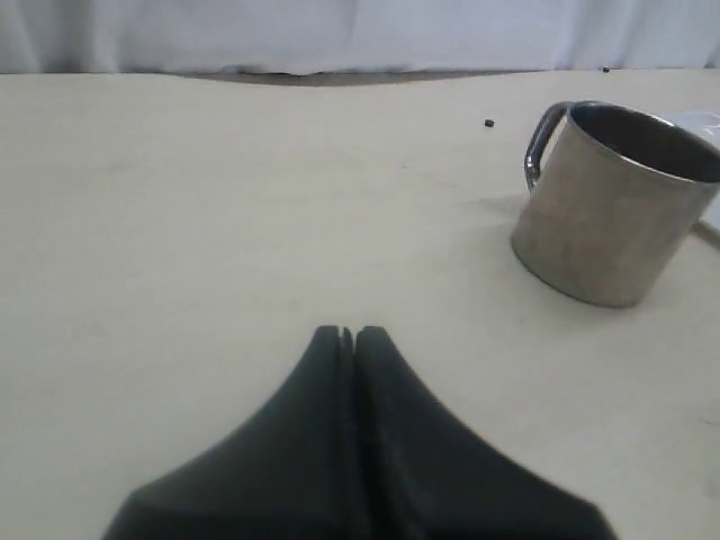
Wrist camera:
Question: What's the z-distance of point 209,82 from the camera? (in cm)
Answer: 42.3 centimetres from the camera.

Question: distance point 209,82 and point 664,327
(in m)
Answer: 0.344 metres or so.

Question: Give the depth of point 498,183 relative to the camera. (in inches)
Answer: It's roughly 15.2 inches from the lens.

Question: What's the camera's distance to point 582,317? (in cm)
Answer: Somewhere near 27.6 centimetres.

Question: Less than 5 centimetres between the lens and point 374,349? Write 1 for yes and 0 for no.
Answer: 0

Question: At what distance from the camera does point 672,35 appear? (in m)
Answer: 0.706 metres, roughly.

